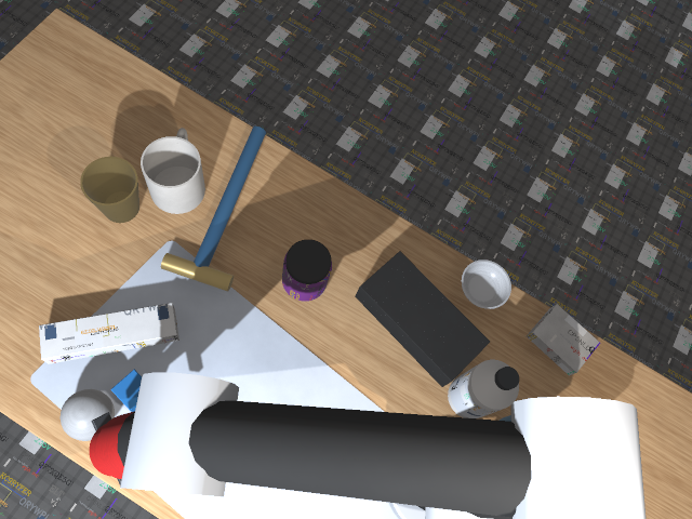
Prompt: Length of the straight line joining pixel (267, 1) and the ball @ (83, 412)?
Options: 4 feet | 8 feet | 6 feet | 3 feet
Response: 6 feet

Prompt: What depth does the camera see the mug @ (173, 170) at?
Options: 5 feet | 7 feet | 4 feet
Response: 4 feet

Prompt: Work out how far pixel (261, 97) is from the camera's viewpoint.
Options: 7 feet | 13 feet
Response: 7 feet

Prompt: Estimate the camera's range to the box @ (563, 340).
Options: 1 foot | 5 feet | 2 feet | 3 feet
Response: 3 feet

